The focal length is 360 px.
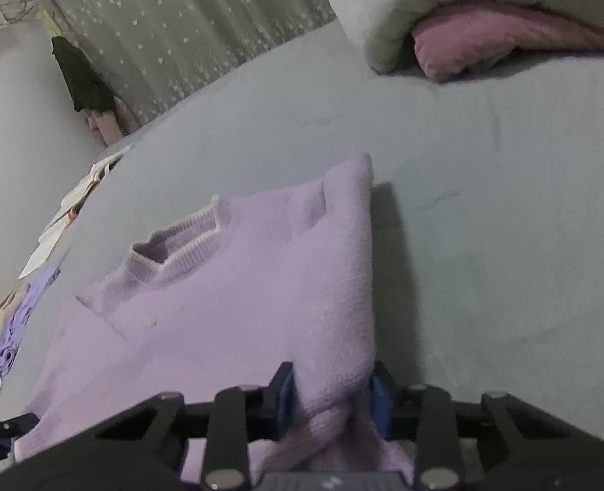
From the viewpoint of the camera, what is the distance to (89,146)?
2233 millimetres

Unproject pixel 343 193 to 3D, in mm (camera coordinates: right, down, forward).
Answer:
(26, -33, 225)

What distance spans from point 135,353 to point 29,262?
1.183 meters

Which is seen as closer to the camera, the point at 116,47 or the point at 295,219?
the point at 295,219

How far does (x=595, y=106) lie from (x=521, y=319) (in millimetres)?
228

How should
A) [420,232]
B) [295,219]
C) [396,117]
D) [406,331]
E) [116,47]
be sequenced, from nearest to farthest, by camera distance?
1. [406,331]
2. [420,232]
3. [295,219]
4. [396,117]
5. [116,47]

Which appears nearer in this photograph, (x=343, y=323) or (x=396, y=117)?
(x=343, y=323)

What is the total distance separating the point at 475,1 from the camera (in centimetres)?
31.0

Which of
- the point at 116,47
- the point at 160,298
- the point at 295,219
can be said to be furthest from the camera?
the point at 116,47

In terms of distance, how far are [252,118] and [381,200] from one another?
1.422 feet

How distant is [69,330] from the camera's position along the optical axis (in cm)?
35.3

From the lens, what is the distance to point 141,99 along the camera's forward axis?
230.9 cm

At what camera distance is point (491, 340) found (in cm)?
15.2

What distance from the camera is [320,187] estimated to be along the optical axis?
10.81 inches

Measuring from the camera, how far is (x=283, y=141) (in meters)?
0.467

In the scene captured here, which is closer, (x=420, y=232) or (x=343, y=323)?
(x=343, y=323)

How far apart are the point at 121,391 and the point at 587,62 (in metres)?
0.537

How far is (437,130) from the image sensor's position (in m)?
0.308

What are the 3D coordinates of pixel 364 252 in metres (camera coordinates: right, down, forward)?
(0.031, 0.003, 0.180)

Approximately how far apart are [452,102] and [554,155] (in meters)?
0.150

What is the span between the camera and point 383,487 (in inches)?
1.95

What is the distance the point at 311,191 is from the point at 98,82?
2.497m

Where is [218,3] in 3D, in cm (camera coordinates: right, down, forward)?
(-54.0, -151.7, 186.6)
